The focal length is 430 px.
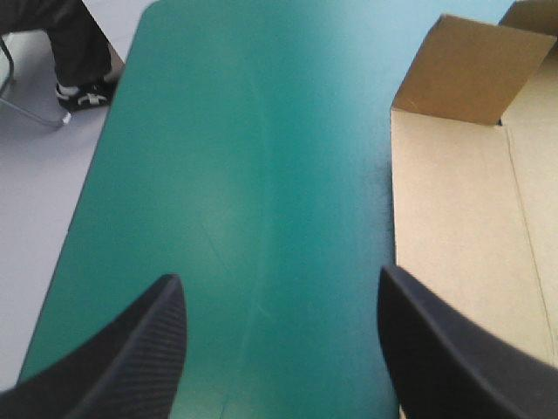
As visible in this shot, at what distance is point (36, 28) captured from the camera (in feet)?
3.989

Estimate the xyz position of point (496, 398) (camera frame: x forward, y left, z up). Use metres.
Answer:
(0.061, -0.031, -0.029)

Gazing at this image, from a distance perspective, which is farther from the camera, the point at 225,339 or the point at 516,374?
the point at 225,339

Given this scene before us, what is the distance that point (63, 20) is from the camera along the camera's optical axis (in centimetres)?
120.6

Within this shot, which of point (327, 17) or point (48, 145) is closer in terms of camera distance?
point (327, 17)

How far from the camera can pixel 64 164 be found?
137.6 centimetres

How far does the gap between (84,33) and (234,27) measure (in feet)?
3.089

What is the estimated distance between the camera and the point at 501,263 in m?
0.307

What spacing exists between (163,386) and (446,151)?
32.3cm

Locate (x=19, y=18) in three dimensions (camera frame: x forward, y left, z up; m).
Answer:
(1.185, 0.696, 0.461)

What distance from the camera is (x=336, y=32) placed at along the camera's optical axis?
485 millimetres

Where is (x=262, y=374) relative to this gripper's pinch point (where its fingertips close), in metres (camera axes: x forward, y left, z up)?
(0.182, 0.010, -0.099)

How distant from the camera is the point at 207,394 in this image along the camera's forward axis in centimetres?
30.2

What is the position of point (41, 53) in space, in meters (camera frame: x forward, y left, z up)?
(1.722, 0.925, 0.531)

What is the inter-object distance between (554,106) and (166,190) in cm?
35.1

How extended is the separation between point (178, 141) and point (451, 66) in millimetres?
262

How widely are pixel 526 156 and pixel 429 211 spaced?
0.093 meters

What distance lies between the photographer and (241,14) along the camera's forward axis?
0.537m

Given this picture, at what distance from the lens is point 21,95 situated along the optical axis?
1597 millimetres

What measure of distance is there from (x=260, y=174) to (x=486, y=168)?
0.190 metres

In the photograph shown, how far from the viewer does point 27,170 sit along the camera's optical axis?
1396mm

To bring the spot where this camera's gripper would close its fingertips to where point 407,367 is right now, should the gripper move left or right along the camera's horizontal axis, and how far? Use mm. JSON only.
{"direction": "right", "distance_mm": 28}

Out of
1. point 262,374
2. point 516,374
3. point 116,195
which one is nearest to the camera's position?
point 516,374

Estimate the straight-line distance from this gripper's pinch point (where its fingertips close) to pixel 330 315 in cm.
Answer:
20.8

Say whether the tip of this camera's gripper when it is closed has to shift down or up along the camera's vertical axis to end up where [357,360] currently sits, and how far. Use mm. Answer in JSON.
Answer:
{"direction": "down", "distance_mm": 86}

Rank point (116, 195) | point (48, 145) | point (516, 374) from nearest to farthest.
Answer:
1. point (516, 374)
2. point (116, 195)
3. point (48, 145)
